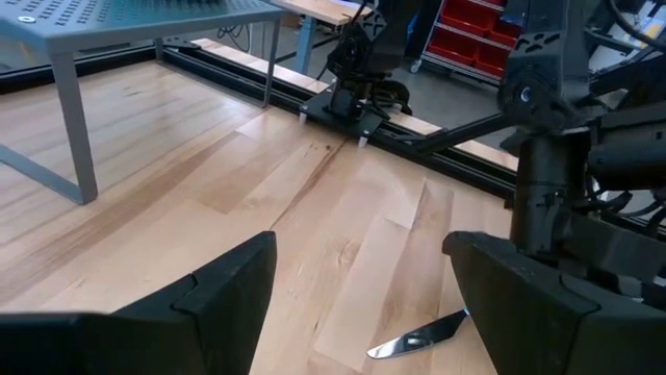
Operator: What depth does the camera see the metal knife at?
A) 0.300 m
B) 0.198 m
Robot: A) 0.300 m
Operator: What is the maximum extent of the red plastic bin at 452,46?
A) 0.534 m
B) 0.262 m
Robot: A) 0.534 m
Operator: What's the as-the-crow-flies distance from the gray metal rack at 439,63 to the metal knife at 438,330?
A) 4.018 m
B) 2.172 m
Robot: A) 4.018 m
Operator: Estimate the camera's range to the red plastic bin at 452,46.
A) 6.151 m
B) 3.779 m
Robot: B) 3.779 m
